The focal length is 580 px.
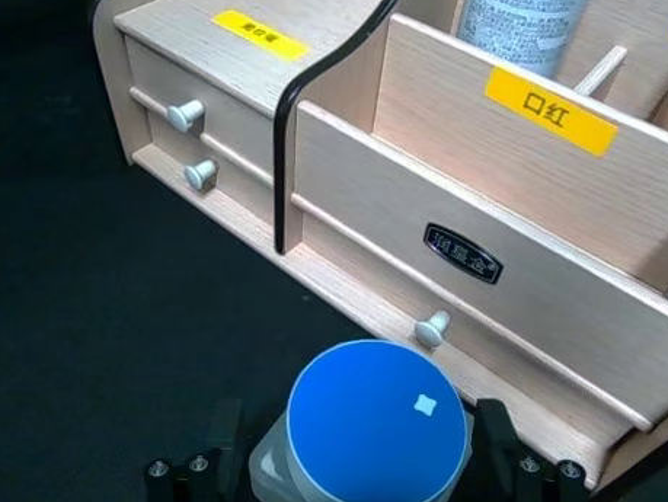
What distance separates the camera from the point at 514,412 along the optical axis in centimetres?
22.7

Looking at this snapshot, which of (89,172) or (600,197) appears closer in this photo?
(600,197)

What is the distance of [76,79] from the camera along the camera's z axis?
1.178 feet

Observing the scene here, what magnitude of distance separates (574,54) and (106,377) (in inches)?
9.49

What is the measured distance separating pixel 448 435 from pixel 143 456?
114mm

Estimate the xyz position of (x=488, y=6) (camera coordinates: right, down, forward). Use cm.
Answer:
(5.7, -9.1, 21.0)

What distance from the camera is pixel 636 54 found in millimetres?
233

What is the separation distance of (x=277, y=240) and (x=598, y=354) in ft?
0.462

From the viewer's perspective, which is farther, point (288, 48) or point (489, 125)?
point (288, 48)

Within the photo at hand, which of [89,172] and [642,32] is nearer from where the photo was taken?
[642,32]

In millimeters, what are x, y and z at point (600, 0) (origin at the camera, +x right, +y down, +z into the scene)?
(109, -102, 230)

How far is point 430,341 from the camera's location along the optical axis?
232 mm

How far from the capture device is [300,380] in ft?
0.587

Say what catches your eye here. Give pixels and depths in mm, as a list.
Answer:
- round watermelon frost jar [379,427]: 171 mm

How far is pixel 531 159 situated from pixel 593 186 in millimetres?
25

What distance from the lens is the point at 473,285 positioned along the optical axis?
20.5cm

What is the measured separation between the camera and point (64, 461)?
0.684 feet

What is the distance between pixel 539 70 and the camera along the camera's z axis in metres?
0.222
